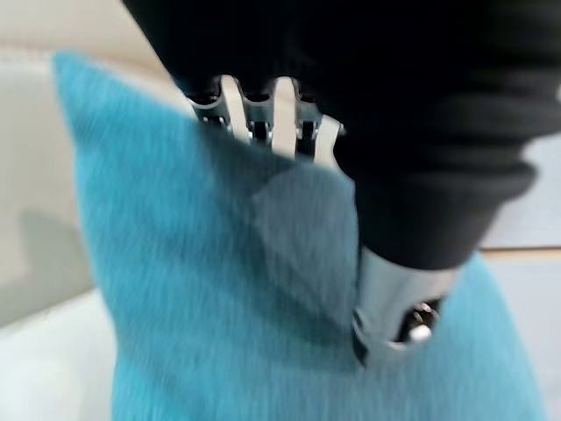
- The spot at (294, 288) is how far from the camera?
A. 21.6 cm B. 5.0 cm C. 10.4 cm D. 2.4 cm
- C.
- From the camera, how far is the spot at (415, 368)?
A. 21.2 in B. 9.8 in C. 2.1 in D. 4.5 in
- D.
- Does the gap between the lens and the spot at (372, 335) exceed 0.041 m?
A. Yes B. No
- A.
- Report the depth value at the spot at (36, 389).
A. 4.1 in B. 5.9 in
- A.
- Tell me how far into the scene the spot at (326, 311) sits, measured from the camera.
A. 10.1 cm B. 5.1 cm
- A.
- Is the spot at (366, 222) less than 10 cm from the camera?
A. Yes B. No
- A.
